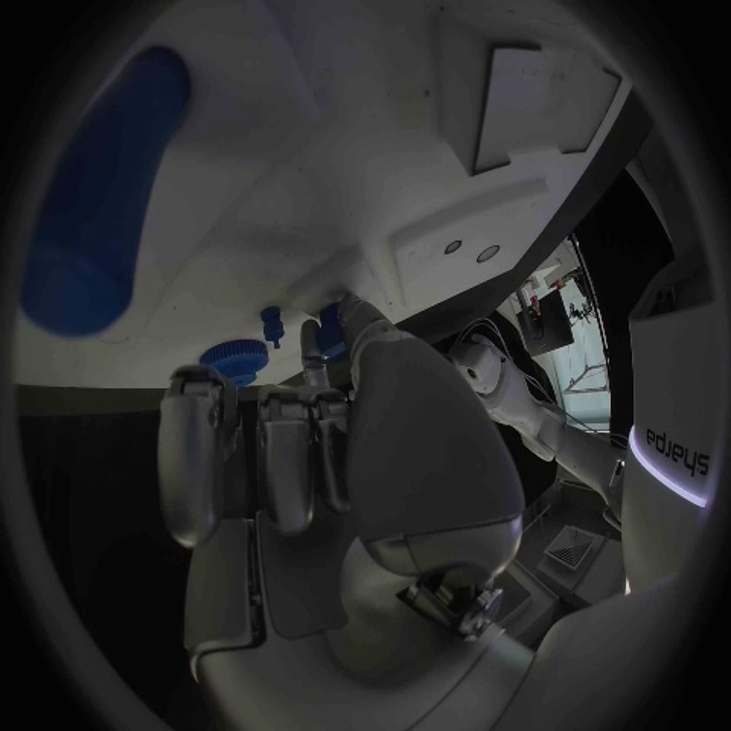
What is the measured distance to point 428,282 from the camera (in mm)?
167

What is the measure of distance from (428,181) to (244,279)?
0.10 m

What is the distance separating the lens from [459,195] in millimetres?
89

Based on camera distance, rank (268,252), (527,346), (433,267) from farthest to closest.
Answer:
(527,346), (433,267), (268,252)

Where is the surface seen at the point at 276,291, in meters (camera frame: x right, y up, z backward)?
(-0.050, 0.035, -0.114)

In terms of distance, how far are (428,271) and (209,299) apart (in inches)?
5.81

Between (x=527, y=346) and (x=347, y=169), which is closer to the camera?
(x=347, y=169)

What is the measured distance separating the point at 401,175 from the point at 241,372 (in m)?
0.16

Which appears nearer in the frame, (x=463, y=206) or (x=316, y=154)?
(x=316, y=154)

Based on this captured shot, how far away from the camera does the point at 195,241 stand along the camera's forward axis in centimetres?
5.2

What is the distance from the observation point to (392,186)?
76mm

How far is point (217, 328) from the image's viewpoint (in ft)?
0.38

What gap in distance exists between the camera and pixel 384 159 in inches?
2.48

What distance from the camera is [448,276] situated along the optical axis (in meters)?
0.17

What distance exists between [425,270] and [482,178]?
0.229 feet

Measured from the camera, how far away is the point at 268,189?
5.5cm

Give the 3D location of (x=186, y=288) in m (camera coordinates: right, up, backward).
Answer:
(-0.078, 0.028, -0.070)

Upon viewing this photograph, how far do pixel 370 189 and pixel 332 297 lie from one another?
6.9cm

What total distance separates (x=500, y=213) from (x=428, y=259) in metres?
0.06

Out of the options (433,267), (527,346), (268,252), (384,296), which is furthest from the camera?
(527,346)

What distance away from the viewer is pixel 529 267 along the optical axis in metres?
0.25

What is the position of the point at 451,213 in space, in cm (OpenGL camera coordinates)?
(5.2, 6.9, -9.8)

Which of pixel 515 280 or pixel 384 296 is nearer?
pixel 384 296
